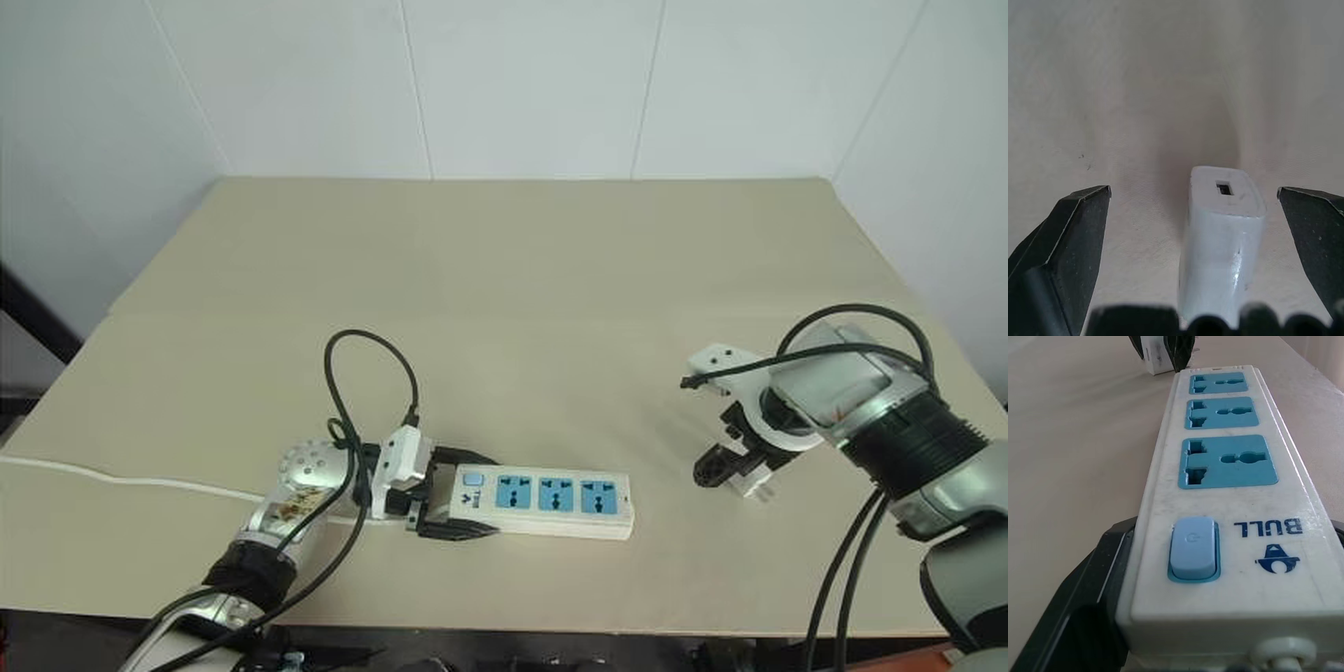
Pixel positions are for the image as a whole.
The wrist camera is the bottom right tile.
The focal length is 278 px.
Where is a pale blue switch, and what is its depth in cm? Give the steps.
Location: (1193, 556)
Endpoints: (1171, 548), (1215, 548)
Size in the image = 1215 − 1171 = 44 px
Physical size ≈ 1.0 cm
Distance = focal length × physical size / size in the image = 278 × 1.0 / 44 = 6.3 cm
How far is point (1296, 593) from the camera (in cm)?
6.0
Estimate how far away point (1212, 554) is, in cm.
6.3
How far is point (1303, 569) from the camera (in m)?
0.063
